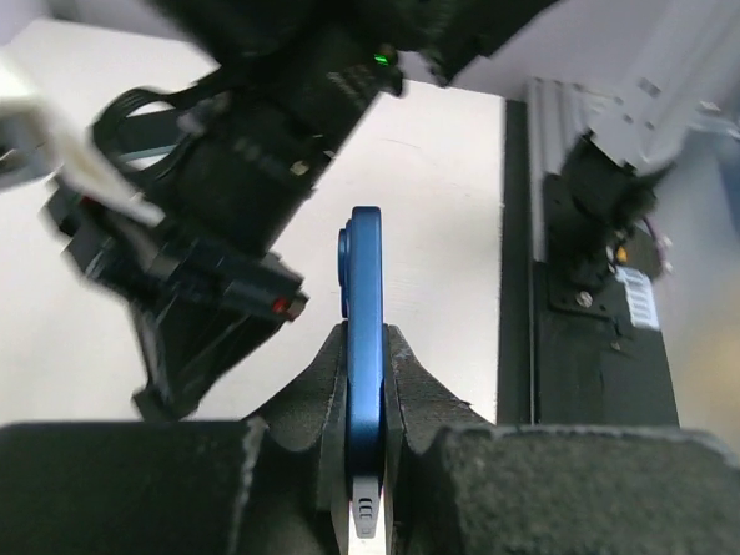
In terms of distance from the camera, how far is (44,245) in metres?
0.49

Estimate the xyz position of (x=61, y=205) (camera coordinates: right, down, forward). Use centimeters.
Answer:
(-11.7, -2.7, 18.4)

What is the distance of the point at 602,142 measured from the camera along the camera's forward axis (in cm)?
42.8

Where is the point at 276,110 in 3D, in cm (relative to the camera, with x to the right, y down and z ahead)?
(-3.6, -6.4, 18.8)

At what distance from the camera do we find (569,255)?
53.6cm

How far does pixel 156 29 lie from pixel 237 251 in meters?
0.73

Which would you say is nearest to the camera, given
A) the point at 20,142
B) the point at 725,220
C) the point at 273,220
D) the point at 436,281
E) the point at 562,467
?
the point at 562,467

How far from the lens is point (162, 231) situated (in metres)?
0.17

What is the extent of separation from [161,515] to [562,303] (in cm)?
51.7

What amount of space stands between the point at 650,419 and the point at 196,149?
0.45 meters

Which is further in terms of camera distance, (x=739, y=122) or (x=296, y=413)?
(x=739, y=122)

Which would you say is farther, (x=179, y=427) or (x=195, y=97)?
(x=195, y=97)

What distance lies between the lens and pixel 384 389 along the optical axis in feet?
0.31

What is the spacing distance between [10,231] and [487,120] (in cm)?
58.5

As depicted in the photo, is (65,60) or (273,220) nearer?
(273,220)

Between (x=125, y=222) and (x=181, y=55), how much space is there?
632 millimetres

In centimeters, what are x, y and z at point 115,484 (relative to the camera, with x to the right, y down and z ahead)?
(-1.7, 1.4, 3.2)

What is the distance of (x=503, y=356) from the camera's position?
0.47 metres

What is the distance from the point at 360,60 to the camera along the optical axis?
0.619 ft

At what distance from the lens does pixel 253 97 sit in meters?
0.19

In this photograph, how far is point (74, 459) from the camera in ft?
0.11

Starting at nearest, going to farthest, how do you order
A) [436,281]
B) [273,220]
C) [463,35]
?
1. [463,35]
2. [273,220]
3. [436,281]

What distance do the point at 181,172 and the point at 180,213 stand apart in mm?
20
